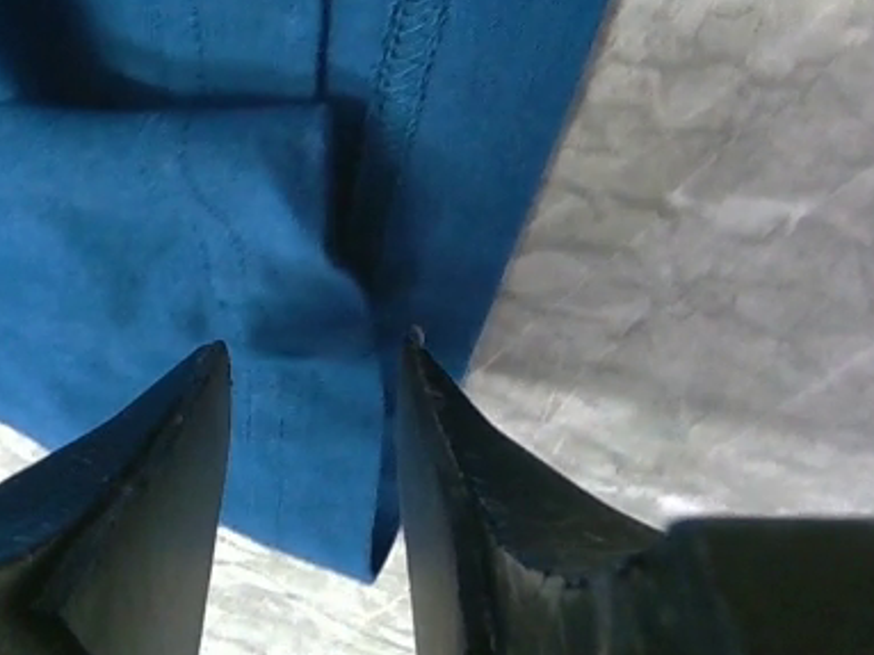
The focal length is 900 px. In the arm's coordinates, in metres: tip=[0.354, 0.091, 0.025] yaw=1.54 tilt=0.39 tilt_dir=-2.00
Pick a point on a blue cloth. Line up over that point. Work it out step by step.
Blue cloth: pixel (46, 53)
Where the gripper would land: (319, 350)
Gap right in the picture: about -0.041 m
Gap up in the picture: about 0.048 m
Picture right, in the arm's axes = (cos(yaw), sin(yaw)) = (cos(1.54), sin(1.54)) = (0.031, 1.000)
Picture up, in the arm's axes = (-sin(yaw), cos(yaw)) = (-1.000, 0.031)
Move = gap right * picture right + gap up * picture up = -0.041 * (0.031, 1.000) + 0.048 * (-1.000, 0.031) = (-0.049, -0.040) m
New position = tip + move = (0.354, 0.091) + (-0.049, -0.040) = (0.305, 0.051) m
Length of the move = sqrt((-0.049)^2 + (-0.040)^2) = 0.063 m
Lined up before the move (within 0.02 m)? 0.063 >= 0.02, so no
